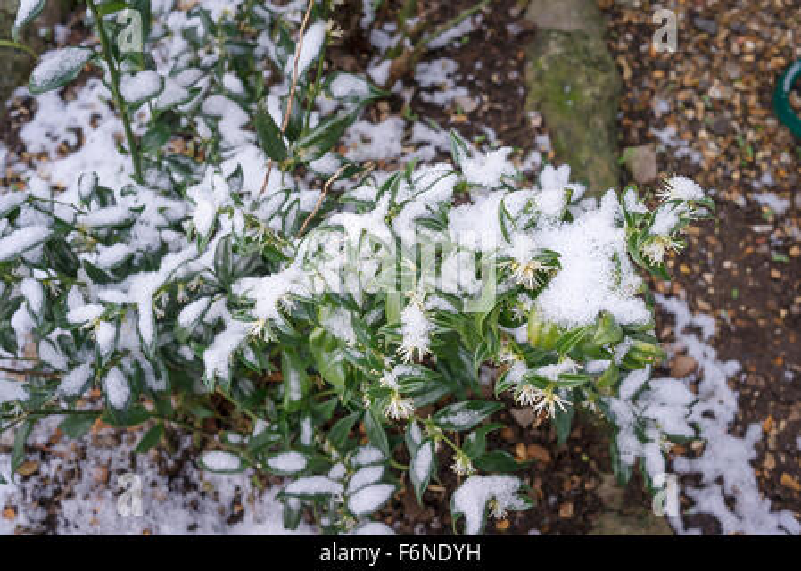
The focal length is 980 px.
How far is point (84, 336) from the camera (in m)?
0.850
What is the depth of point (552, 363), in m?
0.697
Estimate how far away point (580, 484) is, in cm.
113.6
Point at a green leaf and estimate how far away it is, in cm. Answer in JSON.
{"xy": [464, 414], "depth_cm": 85.2}
